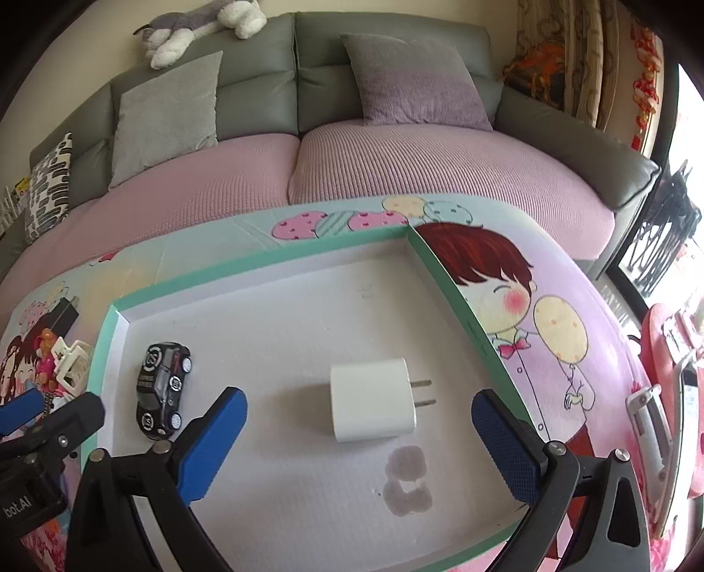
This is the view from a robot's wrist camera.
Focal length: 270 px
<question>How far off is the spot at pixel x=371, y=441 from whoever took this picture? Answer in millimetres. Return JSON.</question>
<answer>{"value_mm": 144}</answer>
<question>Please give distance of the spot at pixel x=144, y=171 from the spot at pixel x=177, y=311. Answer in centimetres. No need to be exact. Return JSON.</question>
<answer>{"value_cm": 68}</answer>
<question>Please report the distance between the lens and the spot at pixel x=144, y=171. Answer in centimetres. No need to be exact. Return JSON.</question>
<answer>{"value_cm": 52}</answer>
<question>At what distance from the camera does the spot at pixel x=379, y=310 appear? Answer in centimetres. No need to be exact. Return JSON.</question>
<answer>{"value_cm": 20}</answer>
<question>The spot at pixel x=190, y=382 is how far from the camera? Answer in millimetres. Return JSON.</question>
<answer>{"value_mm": 166}</answer>
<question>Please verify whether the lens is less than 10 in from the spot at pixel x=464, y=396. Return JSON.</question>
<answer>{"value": true}</answer>
